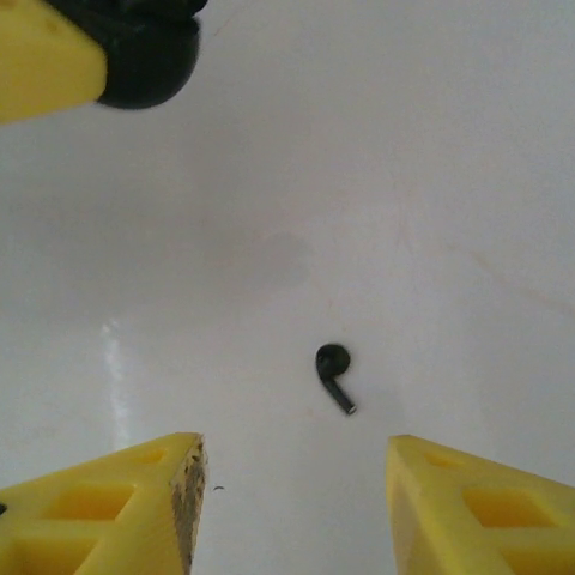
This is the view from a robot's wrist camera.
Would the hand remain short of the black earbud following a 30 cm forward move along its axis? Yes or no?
No

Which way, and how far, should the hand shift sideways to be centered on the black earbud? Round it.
2 cm to the right

